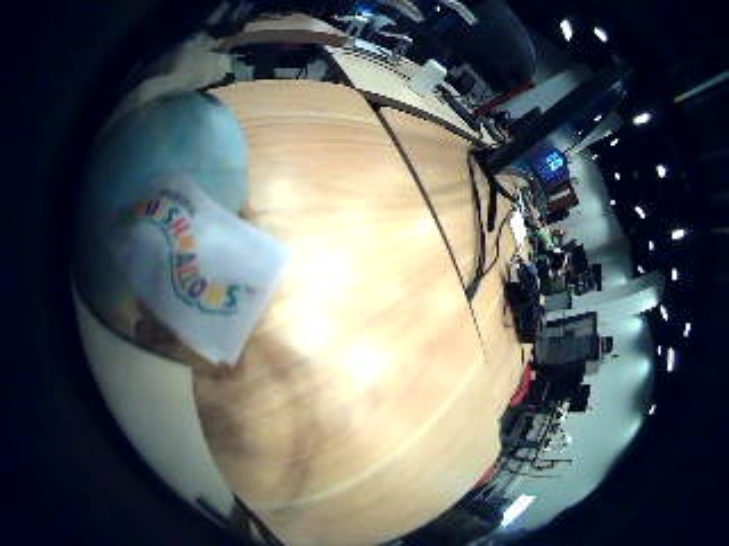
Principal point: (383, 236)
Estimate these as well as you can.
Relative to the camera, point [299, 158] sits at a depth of thirteen centimetres.
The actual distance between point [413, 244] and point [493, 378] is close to thirty-three centimetres.
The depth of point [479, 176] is forty-six centimetres.
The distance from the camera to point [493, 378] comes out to twenty-four centimetres.
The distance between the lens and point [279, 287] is ten centimetres.
